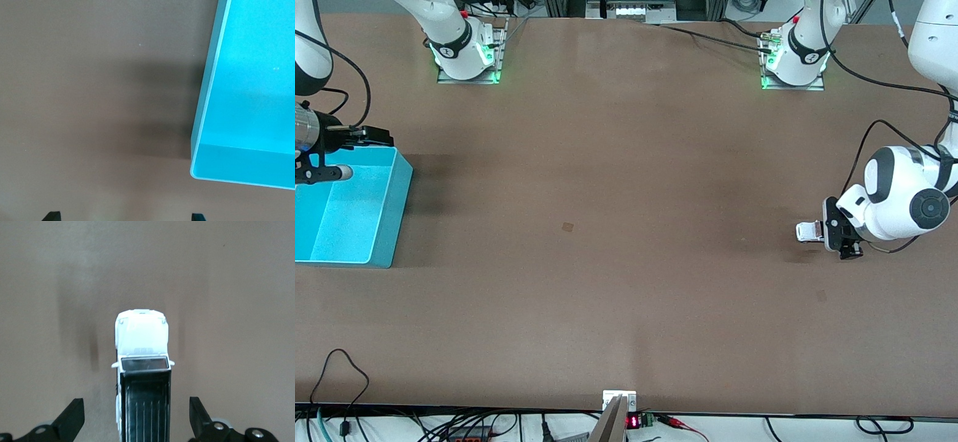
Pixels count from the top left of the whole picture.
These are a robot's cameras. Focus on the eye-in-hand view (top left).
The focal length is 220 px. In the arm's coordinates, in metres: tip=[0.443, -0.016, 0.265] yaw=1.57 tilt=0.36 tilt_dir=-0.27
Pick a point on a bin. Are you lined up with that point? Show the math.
Bin: at (201, 155)
Going straight down, the gripper lands at: (149, 105)
Error right in the picture ≈ 0.095 m
Error up in the picture ≈ -0.076 m
Picture right, in the arm's axes = (cos(yaw), sin(yaw)) = (cos(1.57), sin(1.57)) = (0.001, 1.000)
Picture up, in the arm's axes = (-sin(yaw), cos(yaw)) = (-1.000, 0.001)
Move = error right * picture right + error up * picture up = 0.095 * (0.001, 1.000) + (-0.076) * (-1.000, 0.001) = (0.076, 0.095) m
New position = tip + move = (0.443, -0.016) + (0.076, 0.095) = (0.519, 0.079) m
Distance to move = sqrt(0.076^2 + 0.095^2) = 0.122 m
Lined up (within 0.02 m)? 0.122 >= 0.02, so no
